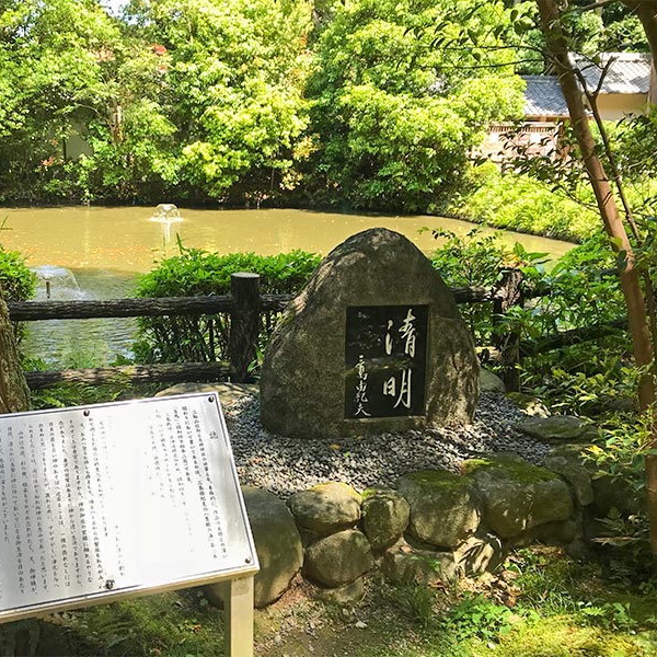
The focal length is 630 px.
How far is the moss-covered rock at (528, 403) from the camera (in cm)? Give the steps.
Opposite edges: (512, 392), (546, 417)
Actual size ≈ 24.6 cm
Size in pixels = sqrt((546 - 512)^2 + (417 - 392)^2) = 42 px
Depth = focal length * actual size / size in pixels = 630 * 24.6 / 42 = 369.0 cm
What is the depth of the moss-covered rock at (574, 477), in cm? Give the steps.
Opposite edges: (551, 450), (593, 499)
Actual size ≈ 30.0 cm
Size in pixels = sqrt((593 - 551)^2 + (499 - 450)^2) = 65 px
Depth = focal length * actual size / size in pixels = 630 * 30.0 / 65 = 290.8 cm
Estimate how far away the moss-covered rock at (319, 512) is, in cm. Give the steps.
Opposite edges: (287, 504), (361, 504)
Actual size ≈ 30.4 cm
Size in pixels = 361 - 287 = 74 px
Depth = focal length * actual size / size in pixels = 630 * 30.4 / 74 = 258.8 cm
